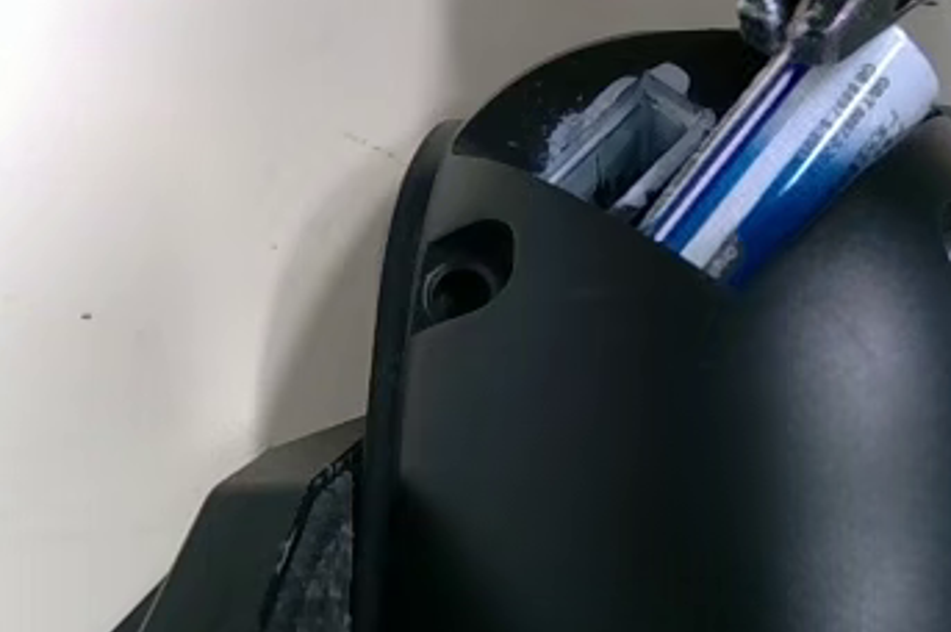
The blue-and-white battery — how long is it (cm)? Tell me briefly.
Probably 2.5 cm.

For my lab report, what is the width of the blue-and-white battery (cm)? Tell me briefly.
It measures about 1.1 cm.

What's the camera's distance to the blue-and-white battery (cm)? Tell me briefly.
8.4 cm.

